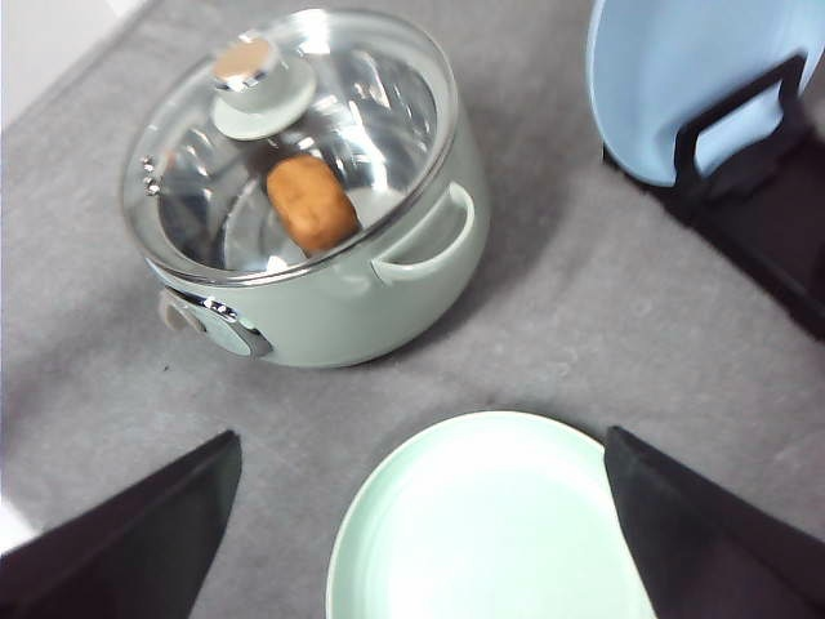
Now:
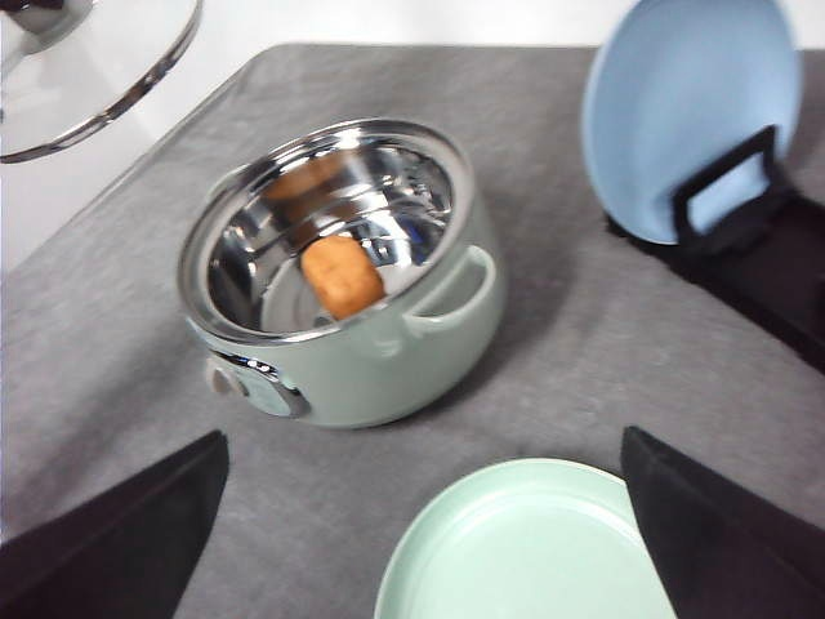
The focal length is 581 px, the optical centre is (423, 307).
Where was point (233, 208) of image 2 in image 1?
[186, 123]
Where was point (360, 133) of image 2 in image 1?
[330, 35]
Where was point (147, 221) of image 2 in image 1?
[104, 120]
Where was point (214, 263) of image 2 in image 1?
[164, 190]
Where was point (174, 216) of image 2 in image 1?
[133, 116]
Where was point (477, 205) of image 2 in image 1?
[461, 131]
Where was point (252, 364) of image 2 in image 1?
[207, 304]
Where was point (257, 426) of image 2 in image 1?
[220, 357]
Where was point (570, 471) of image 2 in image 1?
[539, 427]
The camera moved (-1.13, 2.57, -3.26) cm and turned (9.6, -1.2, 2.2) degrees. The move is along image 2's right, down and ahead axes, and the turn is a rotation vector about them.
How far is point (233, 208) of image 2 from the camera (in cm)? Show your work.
In image 1: (186, 123)
Lens distortion: small
With the camera's turn undone = (186, 123) rotated by (-9.6, 1.2, -2.2) degrees = (204, 235)
Parallax in x = 204 - 233 = -29 px
Pixels from centre = 204 - 423 = -219 px
Depth = (focal length × move right - pixels from centre × move ahead) / parallax = (581 × (-1.13) - (-219) × (-3.26)) / (-29) = (-656.53 - 713.94) / (-29) = -1370.47 / (-29) = 47.3 cm
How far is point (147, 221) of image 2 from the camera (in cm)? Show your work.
In image 1: (104, 120)
Lens distortion: small
With the camera's turn undone = (104, 120) rotated by (-9.6, 1.2, -2.2) degrees = (126, 236)
Parallax in x = 126 - 147 = -21 px
Pixels from centre = 126 - 423 = -297 px
Depth = (focal length × move right - pixels from centre × move ahead) / parallax = (581 × (-1.13) - (-297) × (-3.26)) / (-21) = (-656.53 - 968.22) / (-21) = -1624.75 / (-21) = 77.4 cm
